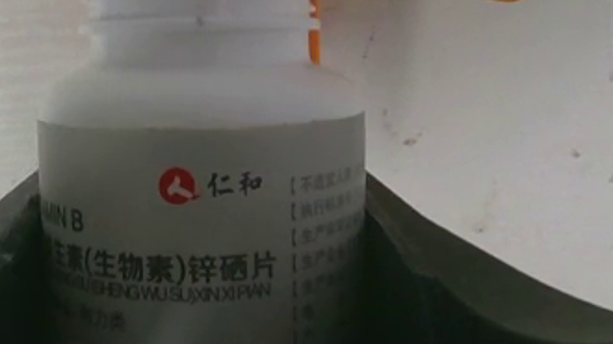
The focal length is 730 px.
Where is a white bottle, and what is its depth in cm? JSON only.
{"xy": [201, 153], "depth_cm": 9.2}
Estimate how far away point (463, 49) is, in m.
0.179
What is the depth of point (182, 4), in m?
0.097
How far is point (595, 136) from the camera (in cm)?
19.6
